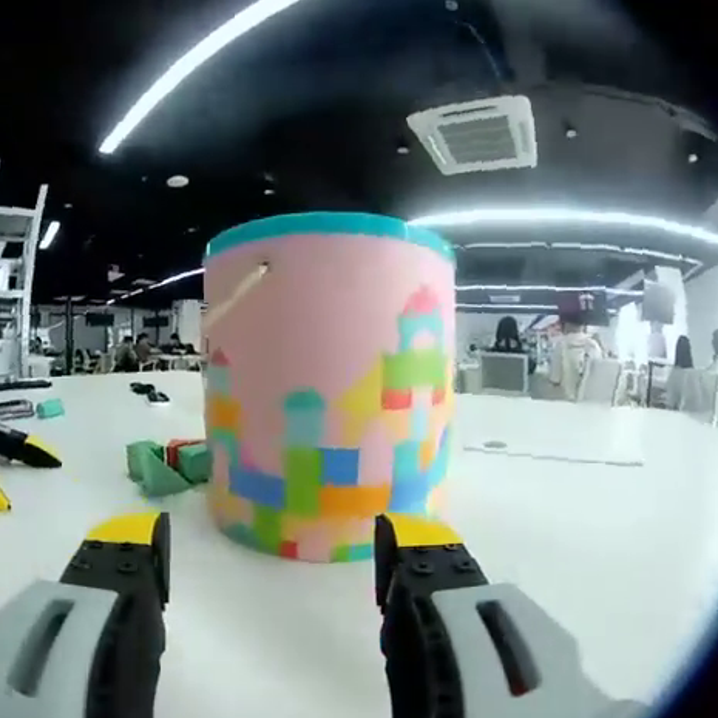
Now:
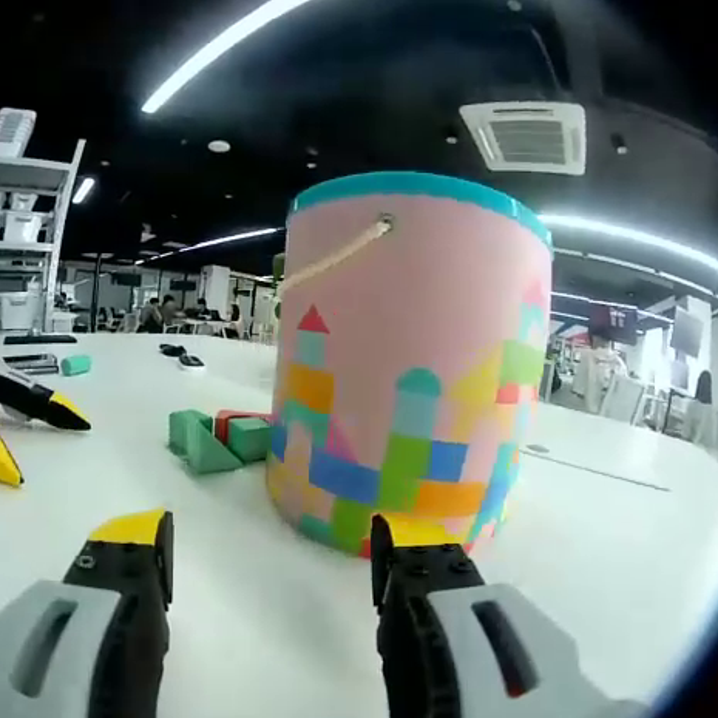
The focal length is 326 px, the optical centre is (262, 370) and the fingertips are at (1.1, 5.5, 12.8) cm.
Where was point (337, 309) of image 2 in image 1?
[235, 345]
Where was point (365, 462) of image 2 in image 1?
[270, 473]
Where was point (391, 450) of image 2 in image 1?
[289, 460]
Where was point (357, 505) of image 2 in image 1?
[271, 512]
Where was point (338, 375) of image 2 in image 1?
[243, 401]
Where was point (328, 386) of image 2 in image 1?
[235, 411]
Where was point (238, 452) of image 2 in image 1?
[186, 475]
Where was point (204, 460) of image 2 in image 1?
[157, 484]
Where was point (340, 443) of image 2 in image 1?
[249, 459]
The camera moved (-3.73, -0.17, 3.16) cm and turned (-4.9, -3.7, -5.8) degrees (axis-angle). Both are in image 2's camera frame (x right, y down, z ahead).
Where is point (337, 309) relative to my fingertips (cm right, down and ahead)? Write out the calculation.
Same point in image 1: (235, 345)
Lens distortion: small
With the camera's turn undone = (235, 345) rotated by (4.9, 3.7, 5.8) degrees = (260, 315)
Parallax in x = 260 - 337 = -77 px
Pixels from centre = 260 - 262 = -2 px
Depth = (focal length * move right - pixels from centre * move ahead) / parallax = (326 * (-3.73) - (-2) * 3.16) / (-77) = (-1215.98 - (-6.32)) / (-77) = -1209.66 / (-77) = 15.7 cm
Right of the camera ≈ 3.7 cm
Down from the camera ≈ -3.1 cm
From the fingertips = (right, down, depth) - fingertips = (3.7, -3.1, 15.7) - (1.1, 5.5, 12.8) = (2.6, -8.6, 2.9) cm
Is that point where the fingertips would close? no
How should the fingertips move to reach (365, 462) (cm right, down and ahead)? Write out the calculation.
Same point in image 1: (270, 473)
Lens distortion: too large to triangulate
Depth ≈ 14.4 cm
Right of the camera ≈ 4.9 cm
Down from the camera ≈ 4.3 cm
From the fingertips = (right, down, depth) - fingertips = (4.9, 4.3, 14.4) - (1.1, 5.5, 12.8) = (3.8, -1.2, 1.6) cm
Is that point where the fingertips would close? no
